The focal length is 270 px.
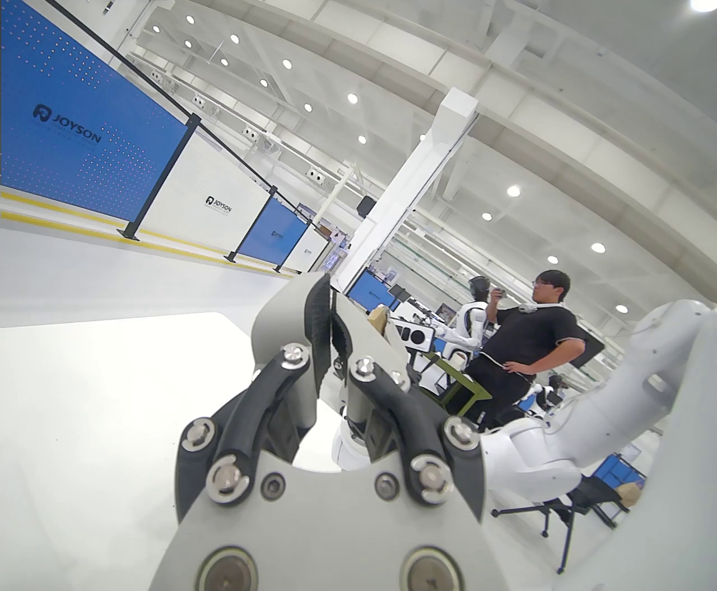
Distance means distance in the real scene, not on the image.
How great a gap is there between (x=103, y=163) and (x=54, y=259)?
828 millimetres

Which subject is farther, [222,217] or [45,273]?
[222,217]

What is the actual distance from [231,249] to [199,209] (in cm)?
87.1

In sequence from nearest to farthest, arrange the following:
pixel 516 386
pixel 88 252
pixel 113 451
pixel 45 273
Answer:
pixel 113 451, pixel 45 273, pixel 88 252, pixel 516 386

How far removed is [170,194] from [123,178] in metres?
0.422

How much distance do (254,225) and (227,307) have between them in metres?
1.645

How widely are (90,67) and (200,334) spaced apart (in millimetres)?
1936

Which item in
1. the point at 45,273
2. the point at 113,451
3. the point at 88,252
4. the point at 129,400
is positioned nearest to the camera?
the point at 113,451

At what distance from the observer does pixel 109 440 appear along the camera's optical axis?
0.991 ft

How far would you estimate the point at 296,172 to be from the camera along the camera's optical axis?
655.4 cm

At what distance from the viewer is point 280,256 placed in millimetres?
4609

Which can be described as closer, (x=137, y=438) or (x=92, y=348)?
(x=137, y=438)

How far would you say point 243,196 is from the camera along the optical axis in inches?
121.39

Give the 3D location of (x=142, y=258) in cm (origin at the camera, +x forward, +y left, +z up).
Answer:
(200.6, 151.2, 30.8)

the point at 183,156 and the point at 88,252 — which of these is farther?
the point at 183,156

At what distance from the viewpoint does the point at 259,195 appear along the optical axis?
3286mm

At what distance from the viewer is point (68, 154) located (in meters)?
1.526

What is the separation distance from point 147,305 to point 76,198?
977 millimetres

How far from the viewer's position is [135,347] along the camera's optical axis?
17.88 inches

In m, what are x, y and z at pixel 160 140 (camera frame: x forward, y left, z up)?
(1.960, 1.366, 1.209)

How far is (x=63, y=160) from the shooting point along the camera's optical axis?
1525mm

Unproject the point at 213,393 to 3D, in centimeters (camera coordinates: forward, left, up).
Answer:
(48.4, 23.0, -17.3)

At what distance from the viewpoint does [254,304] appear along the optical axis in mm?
2795
